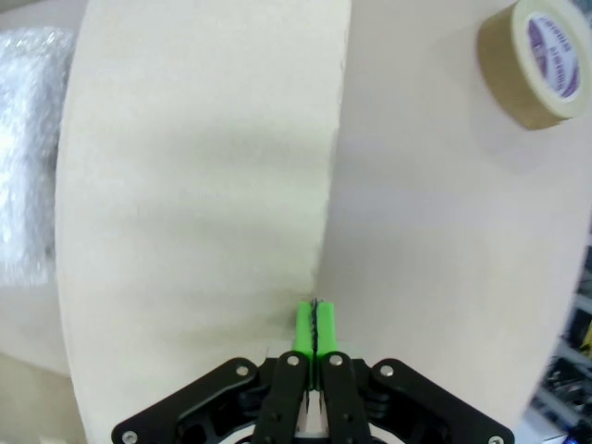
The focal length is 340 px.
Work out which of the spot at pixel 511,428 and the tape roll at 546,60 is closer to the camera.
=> The tape roll at 546,60 sits closer.
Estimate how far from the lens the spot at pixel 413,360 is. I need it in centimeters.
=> About 27 cm from the camera.
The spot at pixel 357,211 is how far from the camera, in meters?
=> It's roughly 0.24 m from the lens.
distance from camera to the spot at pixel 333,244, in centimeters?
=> It's about 24 cm away.
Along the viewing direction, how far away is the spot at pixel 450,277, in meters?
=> 0.26 m, roughly.
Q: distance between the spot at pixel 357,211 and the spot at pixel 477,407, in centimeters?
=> It's about 28 cm.
